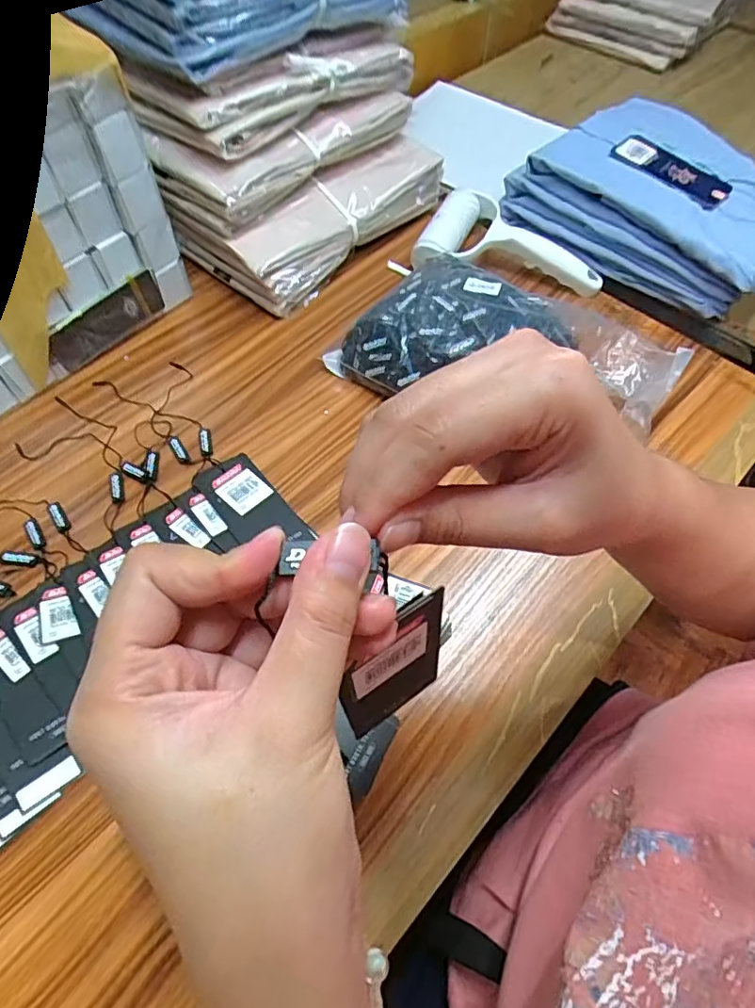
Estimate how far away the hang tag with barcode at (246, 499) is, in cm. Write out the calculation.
Edges: (239, 454), (313, 538)
Real size ≈ 8.9 cm
Size in the image = √((313 − 239)² + (538 − 454)²) = 112 px
Focal length ≈ 560 px
Depth = focal length × real size / size in the image = 560 × 8.9 / 112 = 44.5 cm
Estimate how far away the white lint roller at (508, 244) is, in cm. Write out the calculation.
Edges: (413, 247), (602, 280)
Real size ≈ 20.2 cm
Size in the image = √((602 − 413)² + (280 − 247)²) = 192 px
Depth = focal length × real size / size in the image = 560 × 20.2 / 192 = 58.9 cm
